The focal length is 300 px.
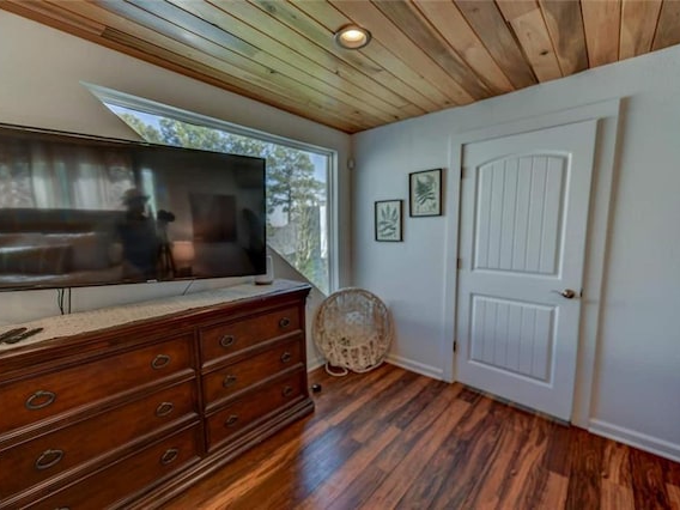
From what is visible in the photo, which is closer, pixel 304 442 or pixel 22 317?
pixel 22 317

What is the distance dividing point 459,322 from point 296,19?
227 cm

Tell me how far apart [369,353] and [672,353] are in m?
1.88

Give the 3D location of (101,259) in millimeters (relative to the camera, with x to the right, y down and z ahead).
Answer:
(-1131, 20, 1393)

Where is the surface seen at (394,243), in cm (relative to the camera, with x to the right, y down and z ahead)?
(49, -10, 281)

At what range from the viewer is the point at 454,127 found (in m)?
2.40

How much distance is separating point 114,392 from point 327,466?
45.0 inches

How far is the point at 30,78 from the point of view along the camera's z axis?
1.31 m

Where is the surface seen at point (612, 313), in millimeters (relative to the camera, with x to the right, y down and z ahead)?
(1624, 348, 1896)

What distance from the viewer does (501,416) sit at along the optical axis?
7.01ft

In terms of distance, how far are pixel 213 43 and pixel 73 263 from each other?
123cm

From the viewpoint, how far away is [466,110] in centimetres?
233

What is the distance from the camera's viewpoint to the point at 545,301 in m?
2.09

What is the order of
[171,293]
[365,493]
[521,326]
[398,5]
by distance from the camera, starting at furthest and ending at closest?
1. [521,326]
2. [171,293]
3. [365,493]
4. [398,5]

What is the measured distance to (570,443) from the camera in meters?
1.89

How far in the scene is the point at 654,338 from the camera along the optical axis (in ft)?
5.83

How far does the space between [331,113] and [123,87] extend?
55.7 inches

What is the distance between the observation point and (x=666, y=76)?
5.51ft

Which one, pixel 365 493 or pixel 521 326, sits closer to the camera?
pixel 365 493

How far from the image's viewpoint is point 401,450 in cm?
181

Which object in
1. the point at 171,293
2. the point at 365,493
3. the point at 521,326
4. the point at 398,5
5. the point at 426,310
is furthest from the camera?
the point at 426,310

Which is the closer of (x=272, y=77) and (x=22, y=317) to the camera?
(x=22, y=317)

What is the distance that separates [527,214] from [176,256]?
223 cm
